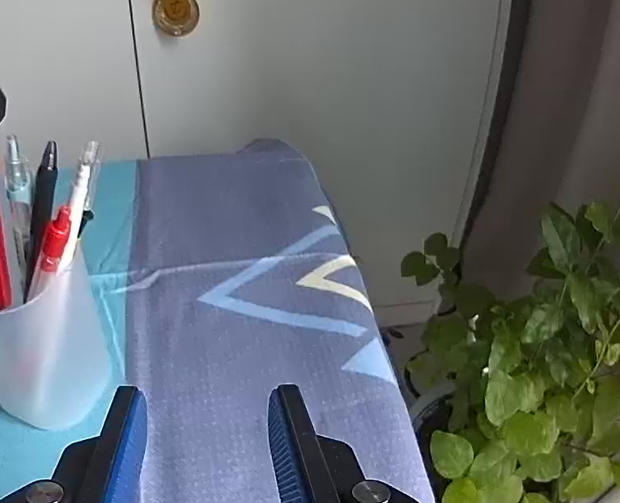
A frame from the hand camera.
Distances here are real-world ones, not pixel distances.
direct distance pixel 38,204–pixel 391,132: 60.9 centimetres
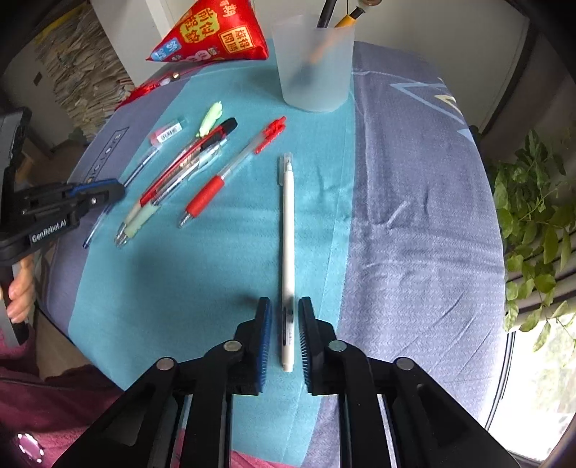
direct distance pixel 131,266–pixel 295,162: 16.3 centimetres
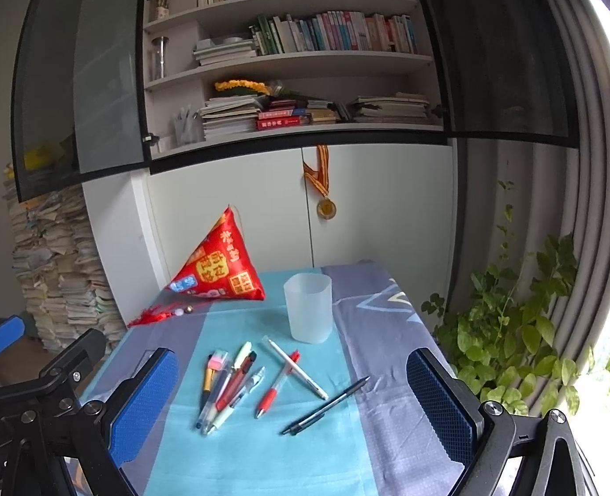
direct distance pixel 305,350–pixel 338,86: 103.2 centimetres
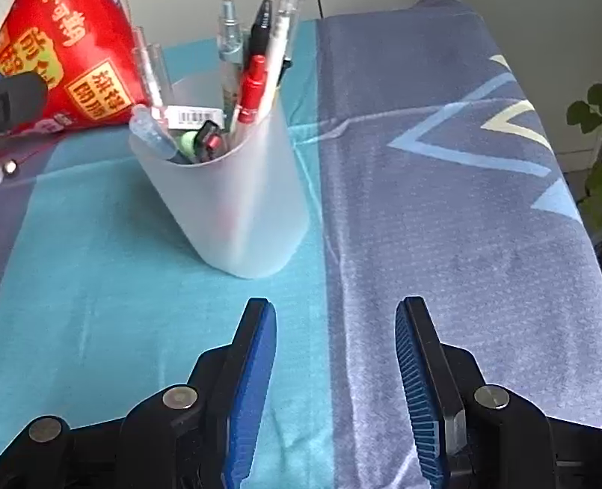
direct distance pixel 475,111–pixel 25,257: 35.5 centimetres
